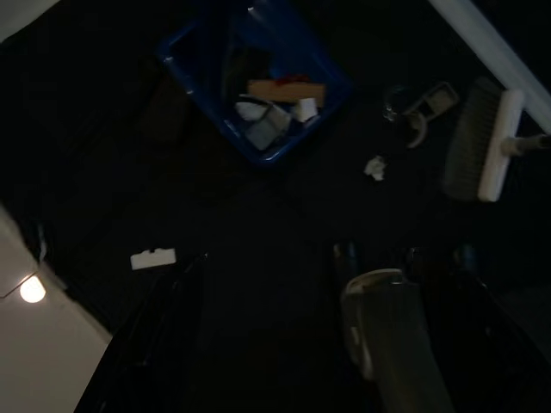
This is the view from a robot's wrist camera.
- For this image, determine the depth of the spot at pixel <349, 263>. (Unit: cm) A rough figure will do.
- 59cm
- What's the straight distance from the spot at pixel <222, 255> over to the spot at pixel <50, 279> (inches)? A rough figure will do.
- 12in
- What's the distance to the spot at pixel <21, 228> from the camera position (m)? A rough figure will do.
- 0.61m
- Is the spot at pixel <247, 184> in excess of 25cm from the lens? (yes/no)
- Yes
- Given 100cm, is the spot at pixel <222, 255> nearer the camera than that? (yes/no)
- Yes
